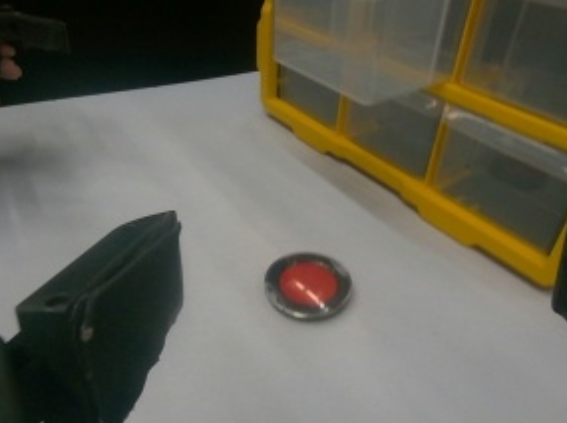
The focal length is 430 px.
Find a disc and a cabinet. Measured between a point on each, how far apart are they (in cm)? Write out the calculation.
Disc: at (307, 286), depth ≈ 30.0 cm
Cabinet: at (508, 100), depth ≈ 30.6 cm
Gap across the image ≈ 19.4 cm
Depth gap = 30.6 - 30.0 = 0.6 cm
Distance = sqrt(gap across the image^2 + depth gap^2) = sqrt(19.4^2 + 0.6^2) = 19.4 cm
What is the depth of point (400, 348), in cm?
27.4
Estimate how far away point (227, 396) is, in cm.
23.9
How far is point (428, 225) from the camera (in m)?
0.384
